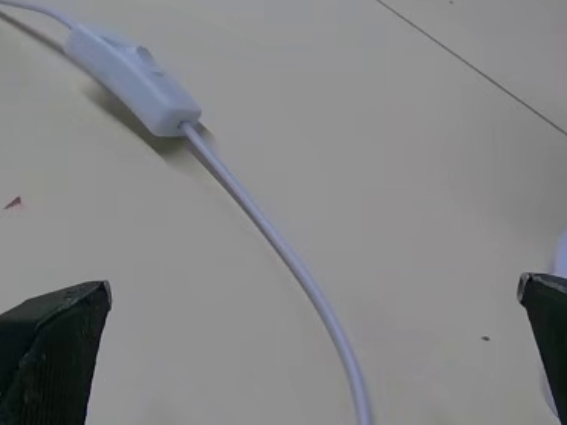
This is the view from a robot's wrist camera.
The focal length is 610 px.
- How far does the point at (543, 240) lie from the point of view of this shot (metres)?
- Roughly 0.236 m
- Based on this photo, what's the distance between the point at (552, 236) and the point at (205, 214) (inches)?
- Roughly 5.3 in
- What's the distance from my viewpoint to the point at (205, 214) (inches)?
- Roughly 8.6 in
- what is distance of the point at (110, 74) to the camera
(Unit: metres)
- Roughly 0.229 m
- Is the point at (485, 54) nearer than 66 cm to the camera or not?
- Yes
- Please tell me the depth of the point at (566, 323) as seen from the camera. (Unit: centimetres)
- Roughly 9.0 cm
